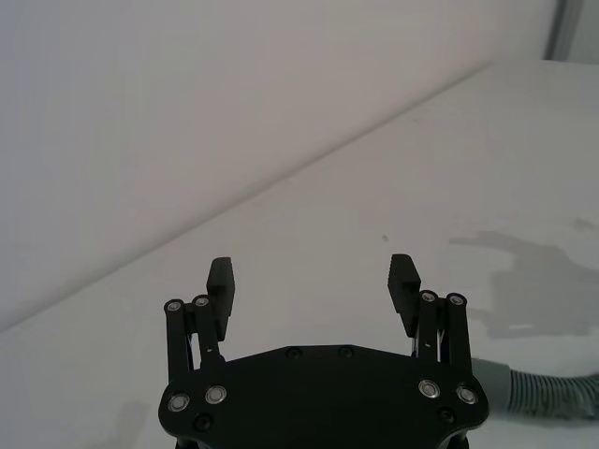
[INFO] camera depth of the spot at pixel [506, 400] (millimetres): 241
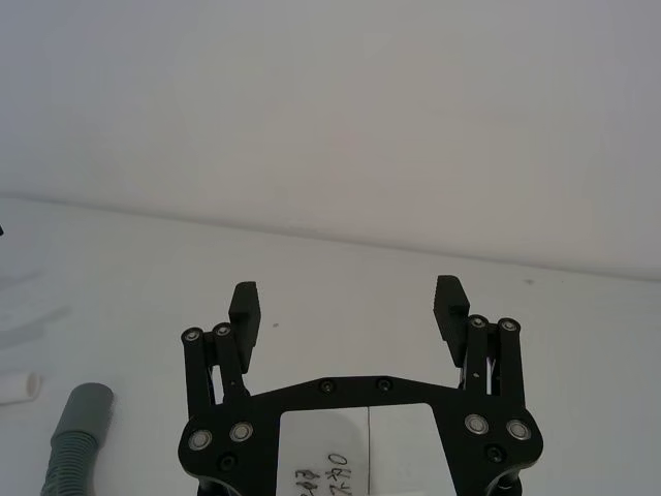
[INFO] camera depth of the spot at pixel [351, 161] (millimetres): 522
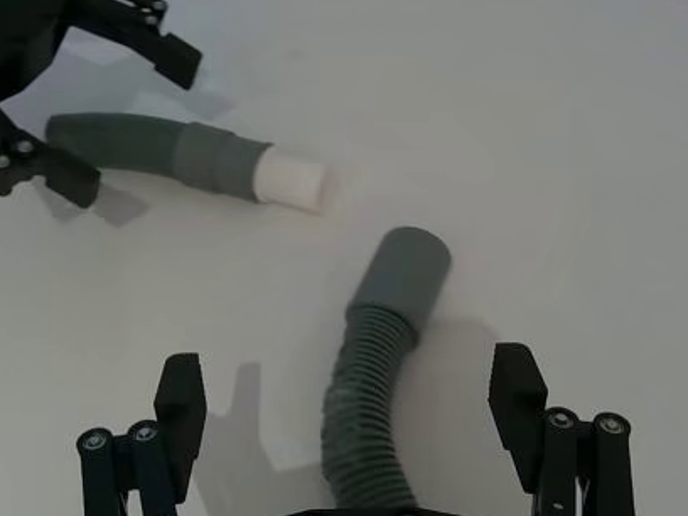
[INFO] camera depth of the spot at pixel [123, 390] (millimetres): 233
